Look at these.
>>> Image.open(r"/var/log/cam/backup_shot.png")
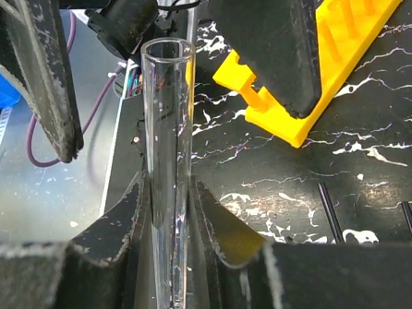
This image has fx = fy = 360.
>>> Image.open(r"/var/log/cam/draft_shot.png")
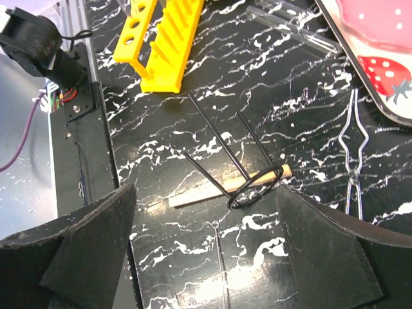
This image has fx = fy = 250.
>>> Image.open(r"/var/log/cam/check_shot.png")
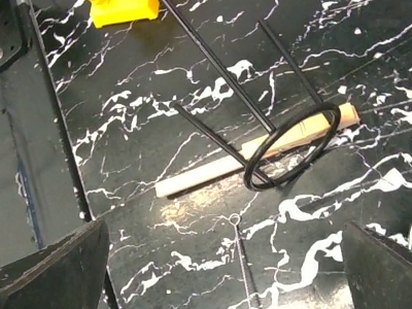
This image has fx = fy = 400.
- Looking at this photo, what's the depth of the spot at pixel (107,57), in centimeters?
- 43.1 centimeters
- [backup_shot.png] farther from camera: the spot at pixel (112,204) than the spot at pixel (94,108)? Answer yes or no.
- No
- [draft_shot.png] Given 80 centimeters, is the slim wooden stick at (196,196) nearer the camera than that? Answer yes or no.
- Yes
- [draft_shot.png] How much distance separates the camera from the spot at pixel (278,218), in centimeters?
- 32.5 centimeters
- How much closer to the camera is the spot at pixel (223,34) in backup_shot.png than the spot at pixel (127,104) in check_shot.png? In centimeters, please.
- 24.9 centimeters
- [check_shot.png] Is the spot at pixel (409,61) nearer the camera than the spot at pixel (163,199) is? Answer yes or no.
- Yes
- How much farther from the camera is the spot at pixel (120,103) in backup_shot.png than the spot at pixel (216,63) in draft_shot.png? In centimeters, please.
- 12.9 centimeters
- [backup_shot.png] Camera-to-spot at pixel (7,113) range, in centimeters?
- 75.4 centimeters
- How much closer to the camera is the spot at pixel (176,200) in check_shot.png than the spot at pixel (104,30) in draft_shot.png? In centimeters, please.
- 21.4 centimeters
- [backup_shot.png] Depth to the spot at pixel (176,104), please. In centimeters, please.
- 10.0 centimeters
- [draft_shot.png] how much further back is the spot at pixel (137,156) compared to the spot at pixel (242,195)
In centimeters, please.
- 7.7 centimeters
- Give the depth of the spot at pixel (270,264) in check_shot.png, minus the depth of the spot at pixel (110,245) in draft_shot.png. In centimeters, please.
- 19.6 centimeters
